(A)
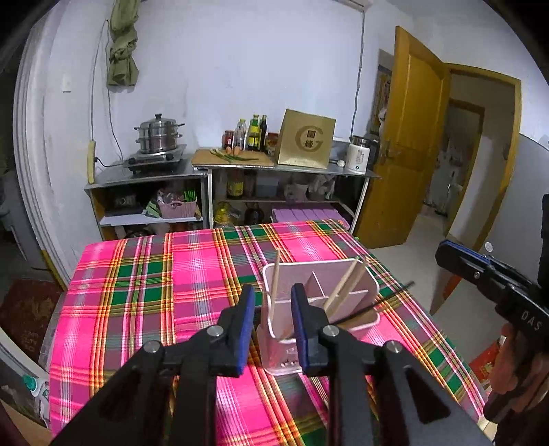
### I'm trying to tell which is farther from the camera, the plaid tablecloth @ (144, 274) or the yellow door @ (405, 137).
The yellow door

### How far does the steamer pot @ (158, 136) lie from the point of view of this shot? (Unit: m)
0.929 m

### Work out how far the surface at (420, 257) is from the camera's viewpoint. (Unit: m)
1.766 m

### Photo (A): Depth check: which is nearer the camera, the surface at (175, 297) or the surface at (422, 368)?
The surface at (422, 368)

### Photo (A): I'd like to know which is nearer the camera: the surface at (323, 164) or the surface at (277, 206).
The surface at (323, 164)

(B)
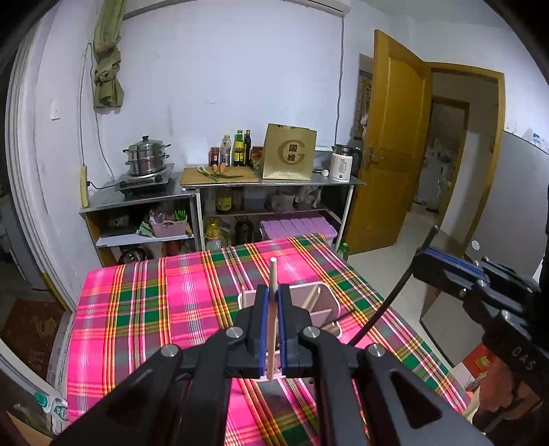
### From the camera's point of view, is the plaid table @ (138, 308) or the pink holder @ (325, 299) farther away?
The plaid table

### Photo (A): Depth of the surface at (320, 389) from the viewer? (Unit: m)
0.240 m

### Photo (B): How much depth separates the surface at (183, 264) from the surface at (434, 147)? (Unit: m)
2.028 m

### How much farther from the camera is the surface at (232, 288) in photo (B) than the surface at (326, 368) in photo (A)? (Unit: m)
0.431 m

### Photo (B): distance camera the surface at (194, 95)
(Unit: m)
1.123 m

